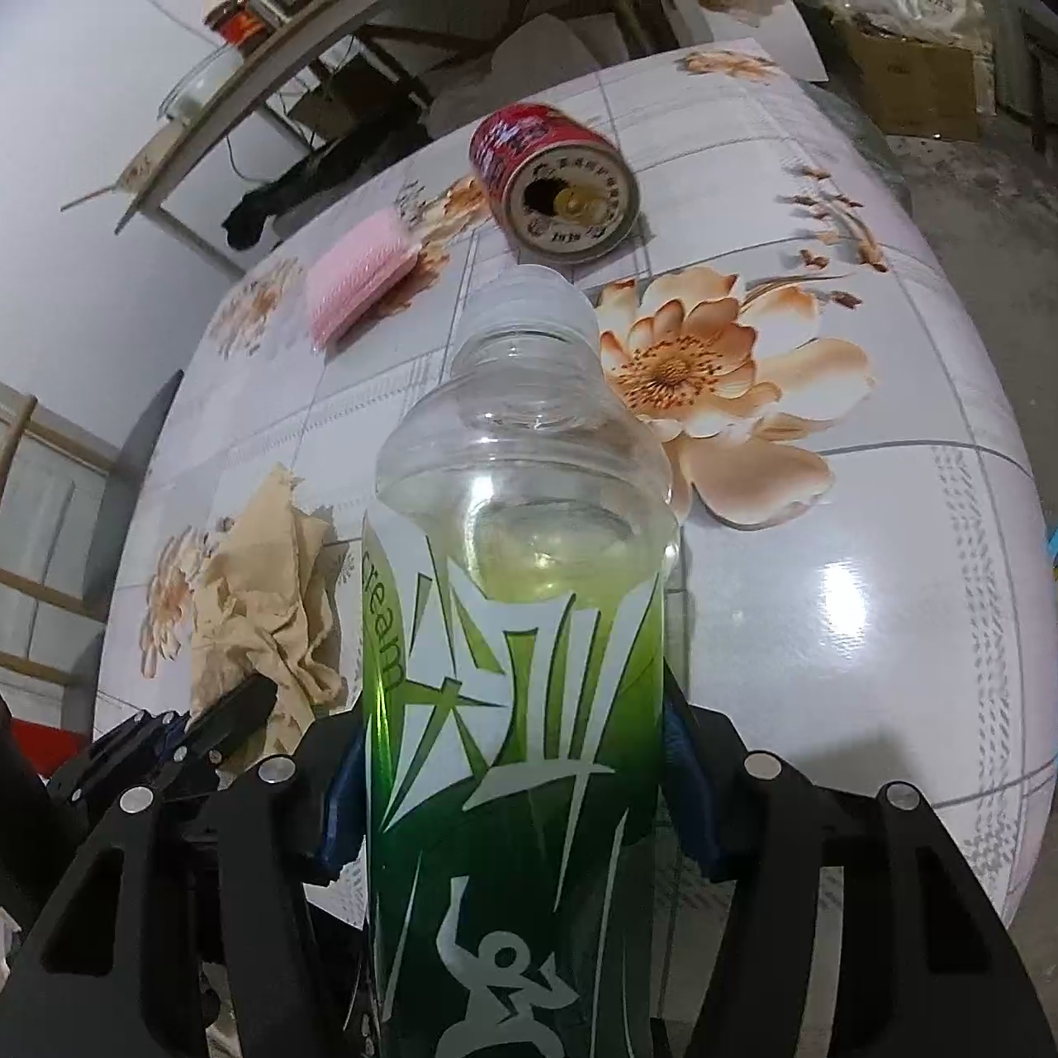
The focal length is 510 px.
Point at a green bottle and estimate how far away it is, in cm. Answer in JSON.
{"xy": [519, 542], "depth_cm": 8.2}
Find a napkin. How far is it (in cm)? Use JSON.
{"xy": [262, 594], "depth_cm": 17.8}
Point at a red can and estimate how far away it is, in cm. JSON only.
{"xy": [560, 184], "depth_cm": 16.6}
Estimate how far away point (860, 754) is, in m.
0.09
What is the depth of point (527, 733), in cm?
7.1
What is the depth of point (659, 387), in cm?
16.0
